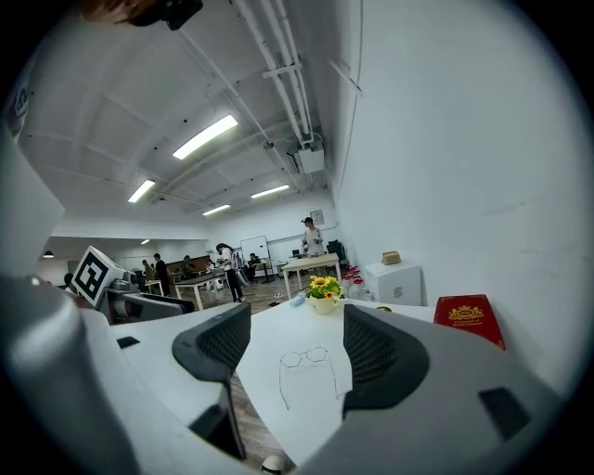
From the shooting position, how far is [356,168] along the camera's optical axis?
1.572 metres

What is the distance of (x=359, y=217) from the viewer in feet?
6.634

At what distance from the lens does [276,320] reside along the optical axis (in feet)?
2.046

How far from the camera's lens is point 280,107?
2237mm

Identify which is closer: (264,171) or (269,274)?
(264,171)

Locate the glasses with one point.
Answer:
(290, 359)

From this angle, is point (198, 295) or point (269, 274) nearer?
point (198, 295)

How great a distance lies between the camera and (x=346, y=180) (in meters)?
2.293

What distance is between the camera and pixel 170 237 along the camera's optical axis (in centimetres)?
456.6

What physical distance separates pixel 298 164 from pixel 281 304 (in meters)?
3.409

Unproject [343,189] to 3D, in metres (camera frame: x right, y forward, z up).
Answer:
(1.002, 2.771, 0.981)

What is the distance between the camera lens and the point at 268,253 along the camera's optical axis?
5.888 meters

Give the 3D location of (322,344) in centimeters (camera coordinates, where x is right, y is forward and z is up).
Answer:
(8.7, 38.8, -35.2)

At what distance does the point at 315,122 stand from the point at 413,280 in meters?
3.326

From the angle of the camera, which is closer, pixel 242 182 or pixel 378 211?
pixel 378 211

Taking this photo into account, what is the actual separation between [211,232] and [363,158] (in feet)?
22.912

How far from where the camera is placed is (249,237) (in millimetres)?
6030

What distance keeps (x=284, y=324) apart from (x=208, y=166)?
423.7cm
